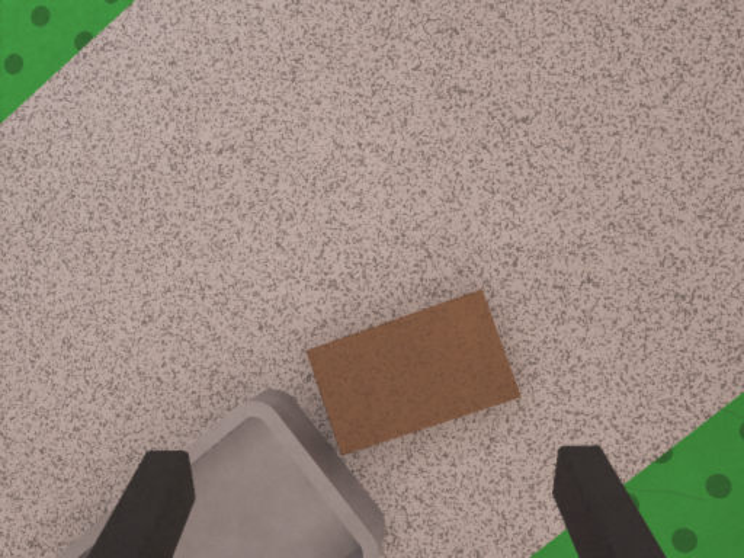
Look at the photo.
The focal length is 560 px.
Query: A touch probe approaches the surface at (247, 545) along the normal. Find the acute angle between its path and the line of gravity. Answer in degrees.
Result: 0
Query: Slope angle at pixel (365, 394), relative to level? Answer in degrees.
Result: 0
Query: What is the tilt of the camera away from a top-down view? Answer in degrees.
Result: 7
